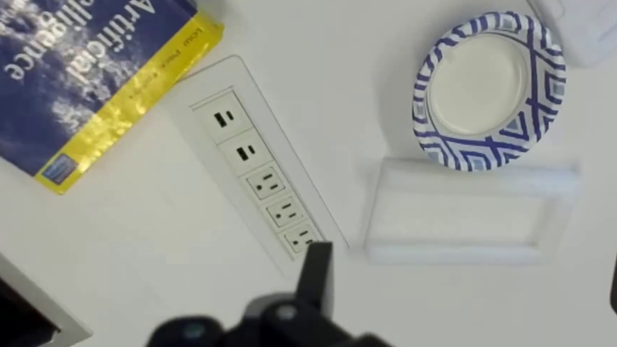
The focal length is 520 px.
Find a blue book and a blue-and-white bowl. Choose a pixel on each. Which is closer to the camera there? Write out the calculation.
Blue book: pixel (62, 33), depth ~ 35.7 cm
Blue-and-white bowl: pixel (466, 152), depth ~ 50.9 cm
Comparison: 35.7 < 50.9
Closer to the camera: blue book
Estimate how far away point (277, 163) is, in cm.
49.2
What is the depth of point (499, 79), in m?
0.498
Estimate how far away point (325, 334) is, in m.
0.106
